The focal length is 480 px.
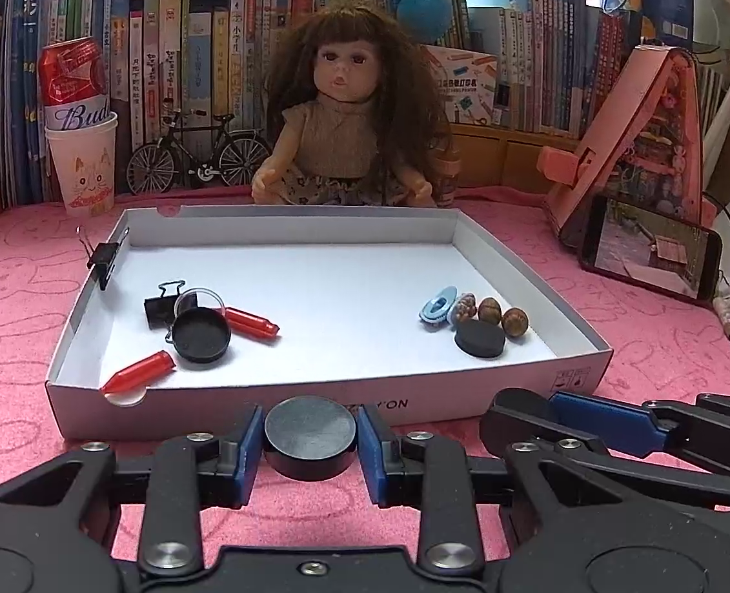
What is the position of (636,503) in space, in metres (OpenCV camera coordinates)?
(0.048, 0.035, 0.068)

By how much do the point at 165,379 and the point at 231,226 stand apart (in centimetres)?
18.3

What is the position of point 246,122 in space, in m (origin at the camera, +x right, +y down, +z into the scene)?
(-0.135, -0.205, 0.528)

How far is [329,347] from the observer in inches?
11.25

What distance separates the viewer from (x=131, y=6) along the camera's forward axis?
0.414 meters

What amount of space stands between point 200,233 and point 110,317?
5.20 inches

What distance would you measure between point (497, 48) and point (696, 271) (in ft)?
1.234

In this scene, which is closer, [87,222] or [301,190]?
[87,222]

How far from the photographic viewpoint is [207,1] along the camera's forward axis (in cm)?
45.1

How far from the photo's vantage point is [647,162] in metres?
0.443

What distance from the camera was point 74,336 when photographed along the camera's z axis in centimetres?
21.8

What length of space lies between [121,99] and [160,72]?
54 millimetres

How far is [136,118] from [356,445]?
0.489 metres

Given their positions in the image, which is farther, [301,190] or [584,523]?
[301,190]

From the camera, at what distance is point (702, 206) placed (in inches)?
17.58

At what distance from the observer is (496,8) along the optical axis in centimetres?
53.7

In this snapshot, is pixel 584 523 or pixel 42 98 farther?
pixel 42 98

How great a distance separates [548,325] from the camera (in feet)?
1.042

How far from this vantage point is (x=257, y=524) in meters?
0.174

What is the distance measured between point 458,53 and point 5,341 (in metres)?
0.566

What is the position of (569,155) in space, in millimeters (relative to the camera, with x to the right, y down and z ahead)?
(232, -157, 490)
